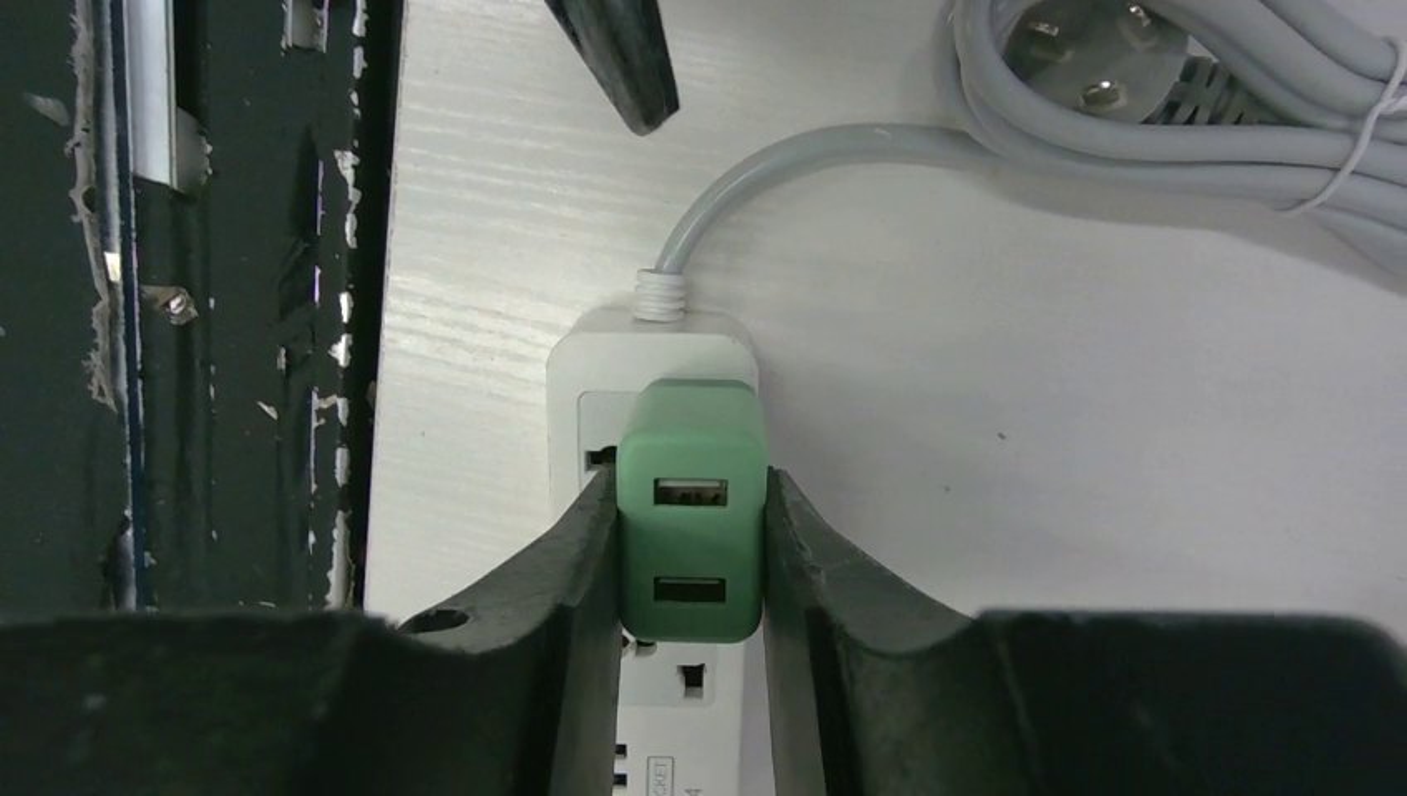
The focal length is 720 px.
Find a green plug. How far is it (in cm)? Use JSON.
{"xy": [691, 460], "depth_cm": 12.1}
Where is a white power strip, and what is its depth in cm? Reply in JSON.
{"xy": [623, 352], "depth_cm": 16.2}
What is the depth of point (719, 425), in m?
0.125
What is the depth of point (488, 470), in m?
0.204
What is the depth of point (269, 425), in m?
0.201
